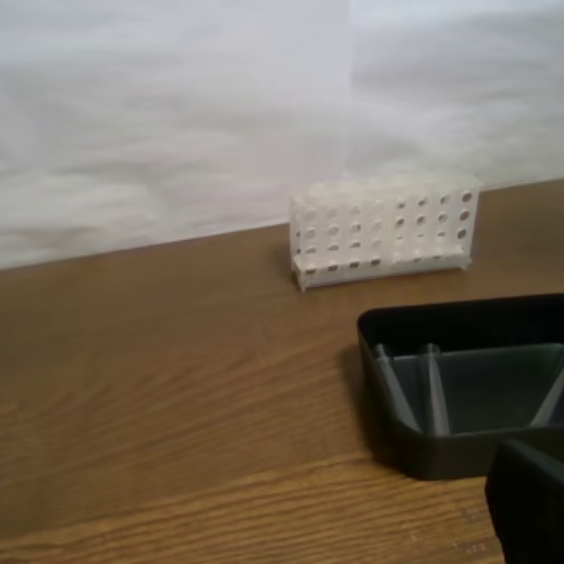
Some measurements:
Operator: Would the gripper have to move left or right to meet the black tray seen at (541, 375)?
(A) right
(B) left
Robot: (A)
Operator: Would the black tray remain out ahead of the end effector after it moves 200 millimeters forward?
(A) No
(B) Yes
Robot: (B)
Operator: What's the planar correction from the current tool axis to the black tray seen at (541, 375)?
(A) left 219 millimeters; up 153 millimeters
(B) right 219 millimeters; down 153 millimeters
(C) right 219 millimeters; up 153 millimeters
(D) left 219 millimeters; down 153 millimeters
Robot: (B)
